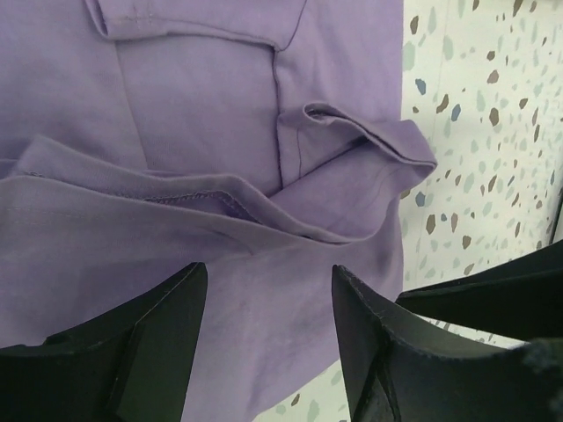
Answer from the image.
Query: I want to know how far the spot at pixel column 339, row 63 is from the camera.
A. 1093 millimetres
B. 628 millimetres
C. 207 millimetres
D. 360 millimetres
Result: C. 207 millimetres
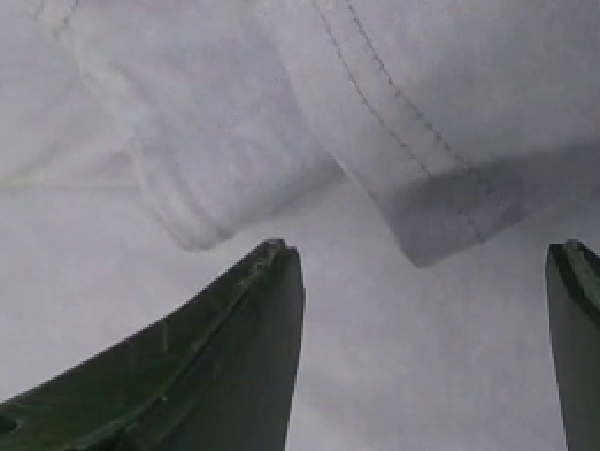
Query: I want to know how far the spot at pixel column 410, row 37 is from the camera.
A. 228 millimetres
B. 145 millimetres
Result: B. 145 millimetres
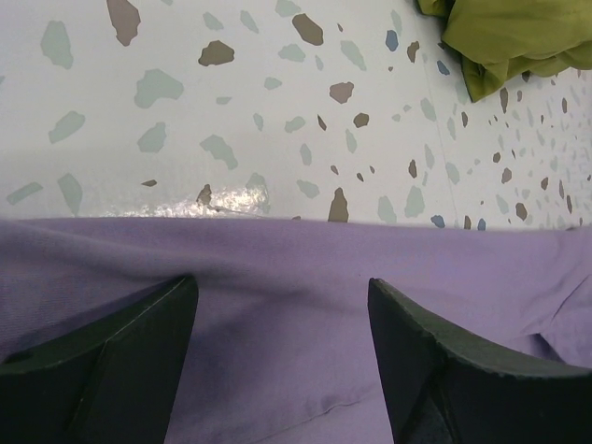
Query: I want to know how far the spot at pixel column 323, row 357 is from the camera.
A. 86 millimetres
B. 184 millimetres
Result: B. 184 millimetres
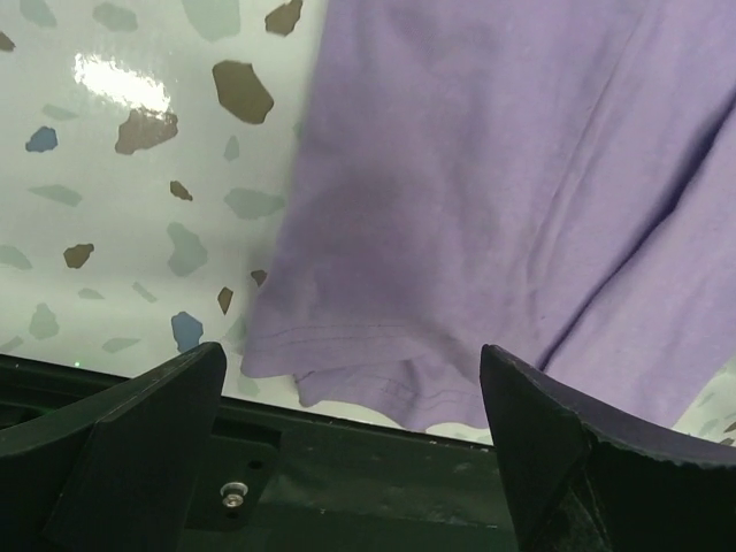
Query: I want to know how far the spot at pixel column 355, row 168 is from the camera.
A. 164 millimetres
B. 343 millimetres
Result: A. 164 millimetres
